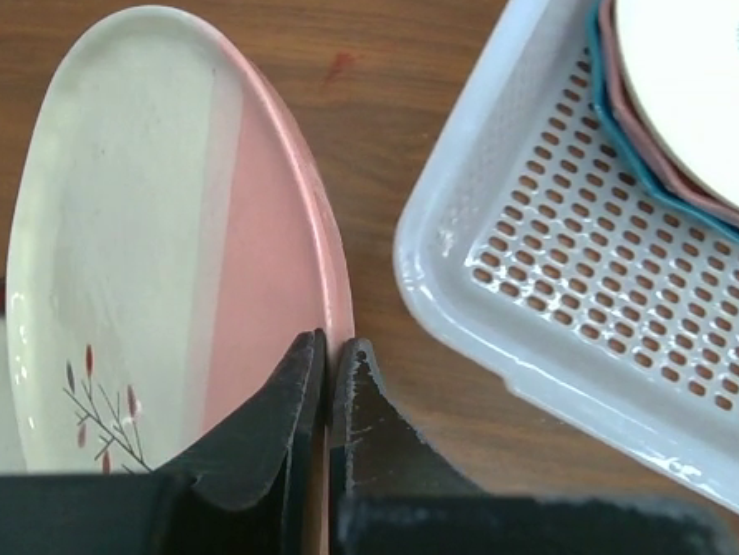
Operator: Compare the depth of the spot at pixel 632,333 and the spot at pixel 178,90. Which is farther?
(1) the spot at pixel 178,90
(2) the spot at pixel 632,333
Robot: 2
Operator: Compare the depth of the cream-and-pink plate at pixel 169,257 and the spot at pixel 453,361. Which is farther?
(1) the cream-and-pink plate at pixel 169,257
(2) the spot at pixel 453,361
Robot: 2
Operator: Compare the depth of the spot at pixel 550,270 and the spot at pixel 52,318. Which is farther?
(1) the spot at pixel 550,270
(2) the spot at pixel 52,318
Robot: 1
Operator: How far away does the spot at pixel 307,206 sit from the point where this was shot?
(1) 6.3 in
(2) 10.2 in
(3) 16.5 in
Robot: 1
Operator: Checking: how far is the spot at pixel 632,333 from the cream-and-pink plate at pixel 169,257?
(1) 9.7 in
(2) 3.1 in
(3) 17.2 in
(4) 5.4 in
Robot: 1
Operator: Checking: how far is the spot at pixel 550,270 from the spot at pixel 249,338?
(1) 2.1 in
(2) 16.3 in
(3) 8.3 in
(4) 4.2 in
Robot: 3
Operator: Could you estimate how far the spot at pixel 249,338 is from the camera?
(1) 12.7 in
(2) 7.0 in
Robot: 2
